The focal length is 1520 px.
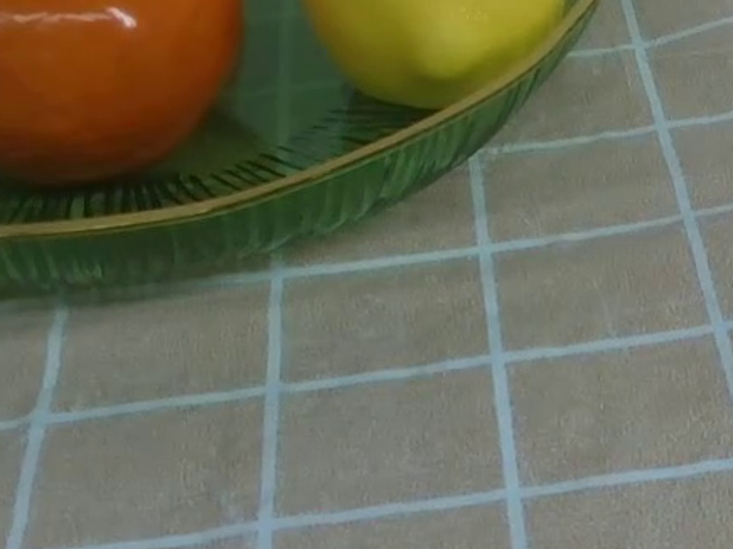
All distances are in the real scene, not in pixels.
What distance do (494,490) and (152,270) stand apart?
95 mm

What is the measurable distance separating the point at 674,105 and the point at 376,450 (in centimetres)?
13.7

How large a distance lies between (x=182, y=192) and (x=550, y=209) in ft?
0.30

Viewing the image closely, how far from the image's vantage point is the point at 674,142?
1.235 feet

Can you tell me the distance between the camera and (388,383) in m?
0.33

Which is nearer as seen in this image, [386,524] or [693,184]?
[386,524]

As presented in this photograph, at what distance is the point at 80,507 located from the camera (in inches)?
12.24

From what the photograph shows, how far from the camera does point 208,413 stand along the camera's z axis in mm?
327

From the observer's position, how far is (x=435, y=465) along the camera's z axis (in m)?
0.30

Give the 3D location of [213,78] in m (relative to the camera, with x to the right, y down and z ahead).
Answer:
(-0.036, -0.047, 0.378)

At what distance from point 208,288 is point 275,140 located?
0.193ft

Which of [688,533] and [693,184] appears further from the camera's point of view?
[693,184]

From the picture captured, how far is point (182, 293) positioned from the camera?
1.179ft

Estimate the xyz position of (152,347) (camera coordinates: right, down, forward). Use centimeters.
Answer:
(-4.7, 1.6, 34.6)

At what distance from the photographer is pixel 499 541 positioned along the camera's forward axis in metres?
0.28

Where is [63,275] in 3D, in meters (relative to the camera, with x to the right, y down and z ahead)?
(-0.064, 0.001, 0.338)

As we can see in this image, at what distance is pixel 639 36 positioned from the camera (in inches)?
16.45

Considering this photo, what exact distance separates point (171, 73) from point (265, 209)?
0.188ft

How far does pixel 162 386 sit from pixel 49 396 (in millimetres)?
24

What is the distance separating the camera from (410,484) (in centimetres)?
30.1
